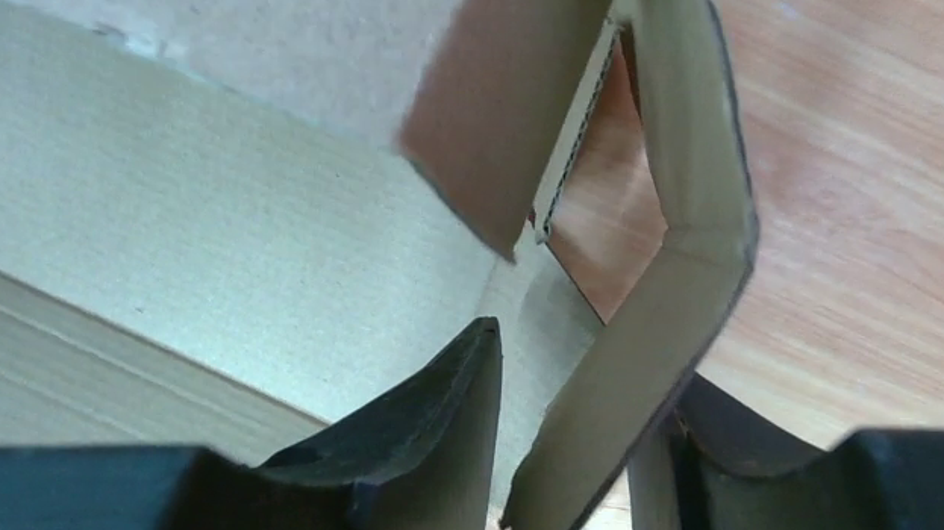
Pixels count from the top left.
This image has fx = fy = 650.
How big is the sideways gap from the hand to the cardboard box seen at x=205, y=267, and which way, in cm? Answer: 9.8 left
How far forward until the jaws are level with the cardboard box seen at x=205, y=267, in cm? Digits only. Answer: 3.8
